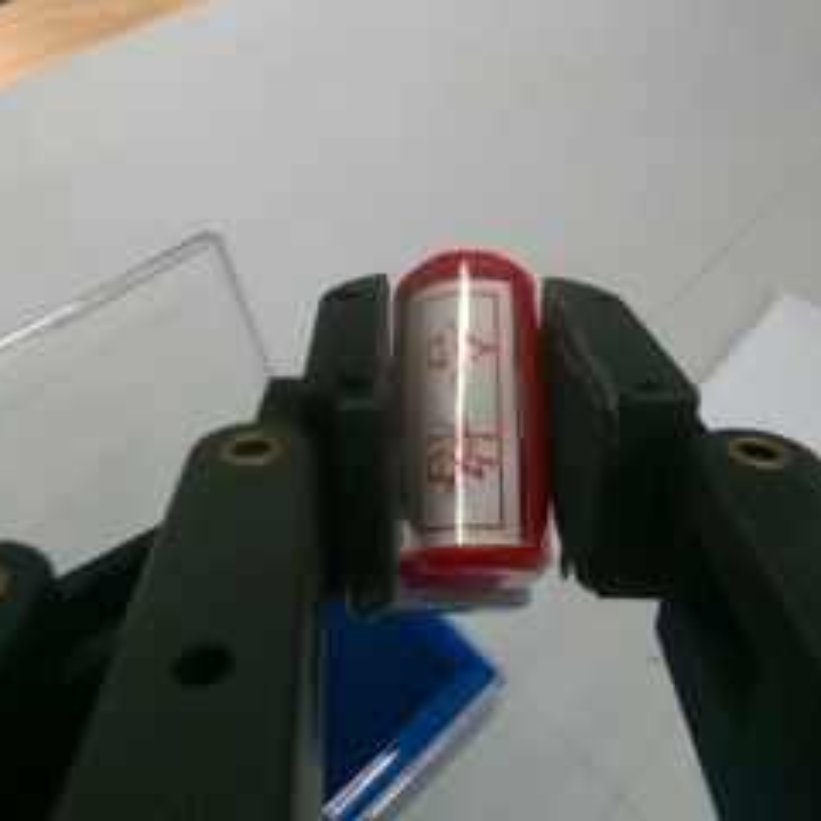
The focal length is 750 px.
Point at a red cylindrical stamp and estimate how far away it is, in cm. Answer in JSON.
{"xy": [466, 330], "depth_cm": 10.0}
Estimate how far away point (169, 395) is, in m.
0.263
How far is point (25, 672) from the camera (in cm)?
5.9
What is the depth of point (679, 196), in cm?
34.1
